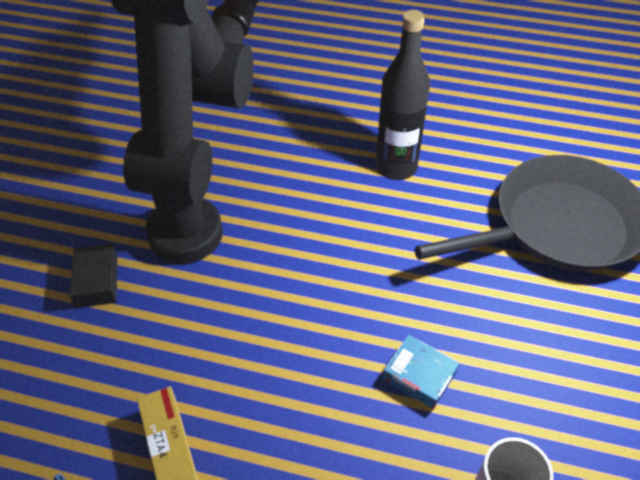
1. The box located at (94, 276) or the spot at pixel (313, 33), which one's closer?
The box located at (94, 276), by the look of it.
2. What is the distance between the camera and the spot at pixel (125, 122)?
Estimated at 1298 mm.
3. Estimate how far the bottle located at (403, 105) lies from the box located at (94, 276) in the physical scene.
Best guess: 540 mm.
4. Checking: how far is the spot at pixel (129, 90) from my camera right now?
Maybe 1358 mm.
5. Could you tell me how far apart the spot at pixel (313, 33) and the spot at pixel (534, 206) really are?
My estimate is 631 mm.
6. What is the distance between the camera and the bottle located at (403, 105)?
1069 mm from the camera.
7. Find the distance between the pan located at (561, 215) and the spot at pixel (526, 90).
My estimate is 332 mm.
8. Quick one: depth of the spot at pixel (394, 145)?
Estimated at 1137 mm.
